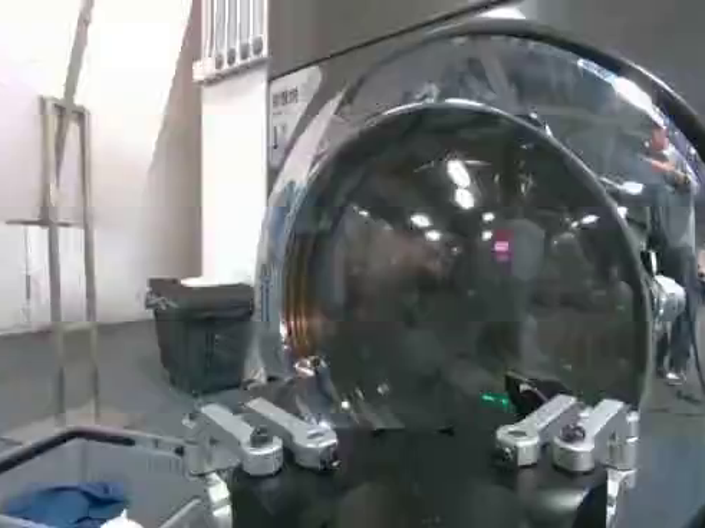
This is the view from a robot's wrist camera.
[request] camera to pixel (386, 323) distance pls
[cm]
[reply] 60.1 centimeters
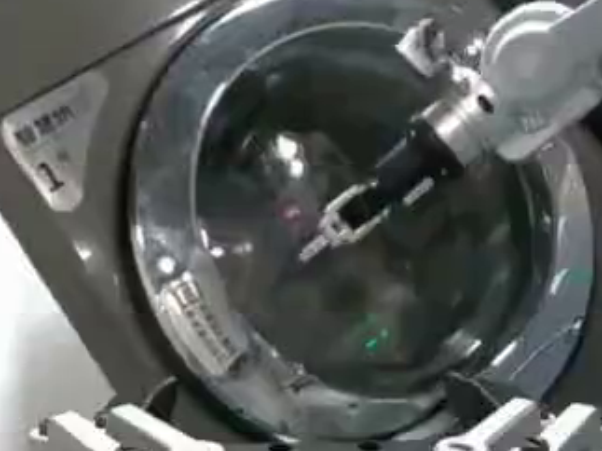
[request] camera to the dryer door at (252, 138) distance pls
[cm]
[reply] 71.8 centimeters
